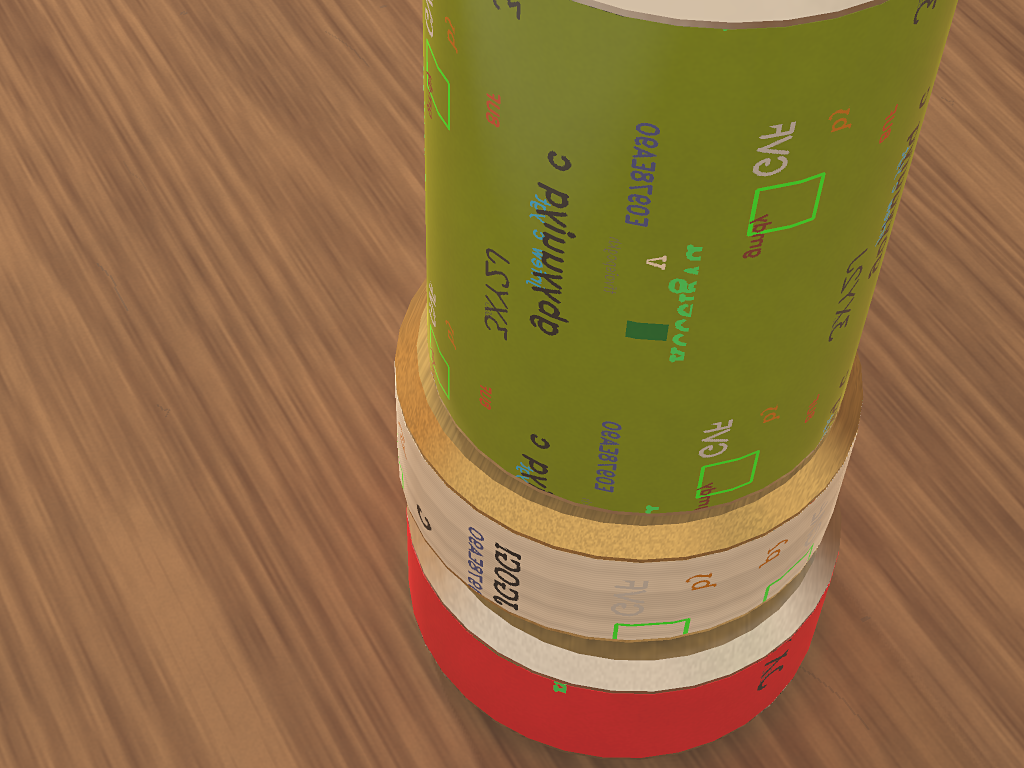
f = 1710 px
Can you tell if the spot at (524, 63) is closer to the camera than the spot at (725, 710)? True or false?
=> true
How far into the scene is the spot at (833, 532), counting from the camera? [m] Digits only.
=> 0.329
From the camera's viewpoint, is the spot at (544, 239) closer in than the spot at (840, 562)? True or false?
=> true
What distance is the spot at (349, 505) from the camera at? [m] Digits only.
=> 0.369
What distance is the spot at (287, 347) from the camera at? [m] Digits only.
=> 0.396
